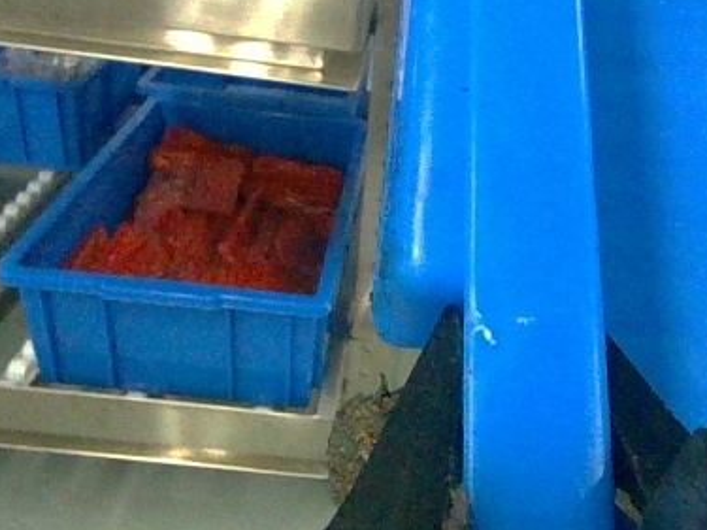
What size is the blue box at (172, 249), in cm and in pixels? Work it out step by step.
Physical size ≈ 36.1 cm
Endpoints: (26, 235), (347, 266)
Apparent size = √((347 − 26)² + (266 − 235)²) = 322 px
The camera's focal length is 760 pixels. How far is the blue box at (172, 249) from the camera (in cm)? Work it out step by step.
Depth = focal length × physical size / apparent size = 760 × 36.1 / 322 = 85.2 cm
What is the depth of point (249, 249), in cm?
104.6
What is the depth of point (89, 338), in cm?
80.8
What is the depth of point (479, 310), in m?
0.078
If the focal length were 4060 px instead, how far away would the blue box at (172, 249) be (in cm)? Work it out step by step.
Depth = focal length × physical size / apparent size = 4060 × 36.1 / 322 = 455.2 cm
